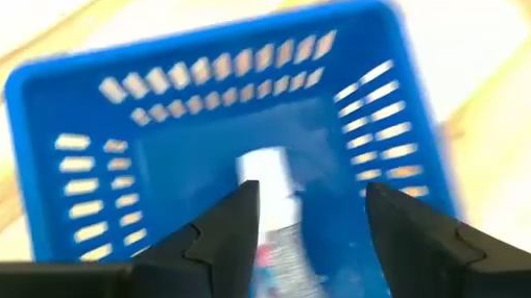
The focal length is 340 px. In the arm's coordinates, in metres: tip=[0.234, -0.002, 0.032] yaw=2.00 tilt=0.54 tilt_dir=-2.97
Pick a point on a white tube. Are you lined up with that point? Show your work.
White tube: pixel (268, 194)
Going straight down, the gripper lands at: (294, 198)
Offset right in the image ~ -0.013 m
Offset up in the image ~ 0.001 m
Image right, in the arm's axes = (cos(yaw), sin(yaw)) = (cos(2.00), sin(2.00)) = (-0.416, 0.909)
Image up, in the arm's axes = (-sin(yaw), cos(yaw)) = (-0.909, -0.416)
Move = offset right * image right + offset up * image up = -0.013 * (-0.416, 0.909) + 0.001 * (-0.909, -0.416) = (0.004, -0.012) m
Target = tip + move = (0.234, -0.002) + (0.004, -0.012) = (0.238, -0.014) m
Distance to move = sqrt(0.004**2 + (-0.012)**2) = 0.013 m
Lined up (within 0.02 m)? 0.013 < 0.02, so yes
